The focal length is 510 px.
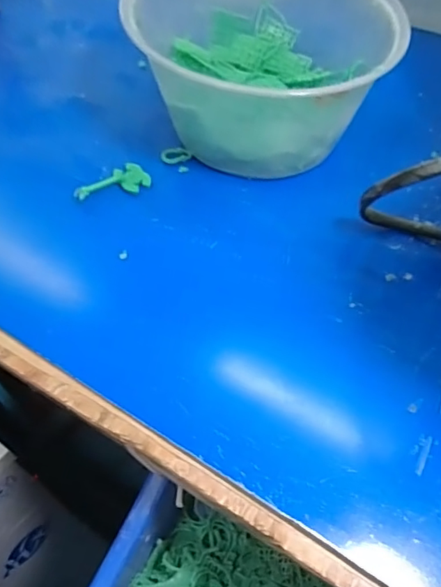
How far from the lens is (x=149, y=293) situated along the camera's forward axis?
299mm

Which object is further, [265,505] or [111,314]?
[111,314]

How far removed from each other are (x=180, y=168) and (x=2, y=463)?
268 mm

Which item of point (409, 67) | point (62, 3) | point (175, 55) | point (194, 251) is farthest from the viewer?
point (62, 3)

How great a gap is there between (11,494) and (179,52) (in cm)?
37.8

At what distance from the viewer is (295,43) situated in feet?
1.322

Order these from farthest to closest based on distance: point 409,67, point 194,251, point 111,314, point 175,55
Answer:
1. point 409,67
2. point 175,55
3. point 194,251
4. point 111,314

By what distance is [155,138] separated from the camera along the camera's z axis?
14.93 inches

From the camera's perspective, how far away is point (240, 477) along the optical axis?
23.3cm

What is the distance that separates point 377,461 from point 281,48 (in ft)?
1.008

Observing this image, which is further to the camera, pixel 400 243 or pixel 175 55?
pixel 175 55

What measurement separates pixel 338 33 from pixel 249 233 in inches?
6.43

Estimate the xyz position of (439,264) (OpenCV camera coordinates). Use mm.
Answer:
(136, -17, 313)

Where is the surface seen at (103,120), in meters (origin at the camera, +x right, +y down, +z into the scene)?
(-0.082, -0.120, 0.393)

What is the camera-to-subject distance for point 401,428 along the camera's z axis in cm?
24.7

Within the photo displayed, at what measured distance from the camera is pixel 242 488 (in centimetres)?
23.1

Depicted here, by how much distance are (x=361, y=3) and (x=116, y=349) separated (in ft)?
0.901

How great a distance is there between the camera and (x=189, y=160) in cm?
36.6

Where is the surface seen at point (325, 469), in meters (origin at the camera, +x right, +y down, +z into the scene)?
(0.051, 0.085, 0.234)

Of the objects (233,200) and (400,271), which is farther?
(233,200)

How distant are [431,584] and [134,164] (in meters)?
0.300

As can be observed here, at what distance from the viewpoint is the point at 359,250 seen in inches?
12.58

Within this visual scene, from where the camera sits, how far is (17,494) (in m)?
0.449
